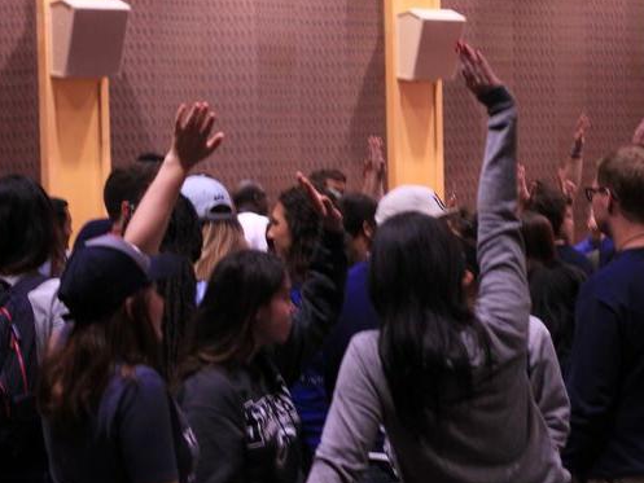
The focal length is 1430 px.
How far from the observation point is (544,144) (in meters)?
10.7

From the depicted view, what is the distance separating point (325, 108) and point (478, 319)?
684 centimetres

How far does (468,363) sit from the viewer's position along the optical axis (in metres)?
2.59

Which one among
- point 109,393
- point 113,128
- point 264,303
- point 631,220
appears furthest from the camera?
point 113,128

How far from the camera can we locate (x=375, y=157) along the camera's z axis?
7023mm

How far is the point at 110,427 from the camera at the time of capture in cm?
252

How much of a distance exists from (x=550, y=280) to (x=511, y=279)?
208 cm

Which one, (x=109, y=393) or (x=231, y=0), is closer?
(x=109, y=393)

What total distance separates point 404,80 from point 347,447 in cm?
727

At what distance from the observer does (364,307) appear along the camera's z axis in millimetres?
4285

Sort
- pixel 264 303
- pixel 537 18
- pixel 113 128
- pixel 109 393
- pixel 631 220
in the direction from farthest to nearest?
1. pixel 537 18
2. pixel 113 128
3. pixel 631 220
4. pixel 264 303
5. pixel 109 393

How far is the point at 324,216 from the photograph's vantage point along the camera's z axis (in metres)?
3.71

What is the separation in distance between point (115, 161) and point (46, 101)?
573 mm

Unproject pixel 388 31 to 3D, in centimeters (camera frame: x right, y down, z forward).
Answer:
(45, -142, 972)

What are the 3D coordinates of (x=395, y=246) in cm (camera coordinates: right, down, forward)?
(14, 1, 262)

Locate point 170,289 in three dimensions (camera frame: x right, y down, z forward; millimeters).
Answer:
(-347, 110, 3266)

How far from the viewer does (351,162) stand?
31.4ft

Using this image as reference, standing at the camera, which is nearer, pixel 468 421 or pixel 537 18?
pixel 468 421

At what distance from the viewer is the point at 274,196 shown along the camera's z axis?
9.15 metres

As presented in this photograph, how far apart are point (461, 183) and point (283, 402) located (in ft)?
23.4

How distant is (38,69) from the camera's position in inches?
319

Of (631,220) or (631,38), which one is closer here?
(631,220)

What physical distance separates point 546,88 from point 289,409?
7.86 meters
